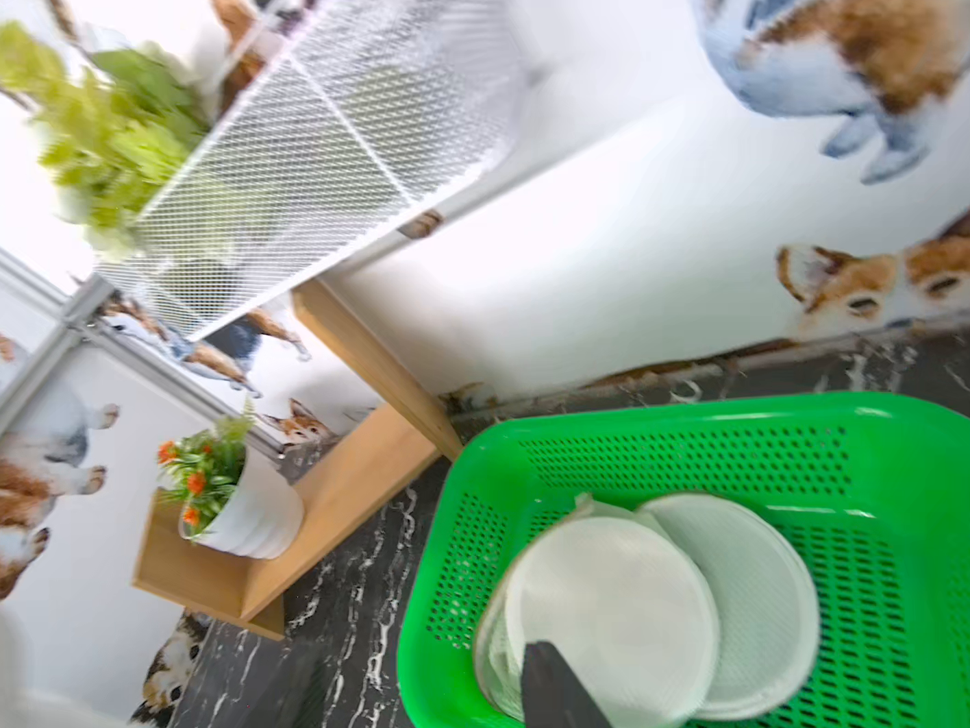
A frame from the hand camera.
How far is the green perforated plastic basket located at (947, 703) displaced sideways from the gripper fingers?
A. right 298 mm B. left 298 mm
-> A
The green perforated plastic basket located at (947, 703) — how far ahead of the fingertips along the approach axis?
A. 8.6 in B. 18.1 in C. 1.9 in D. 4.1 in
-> D
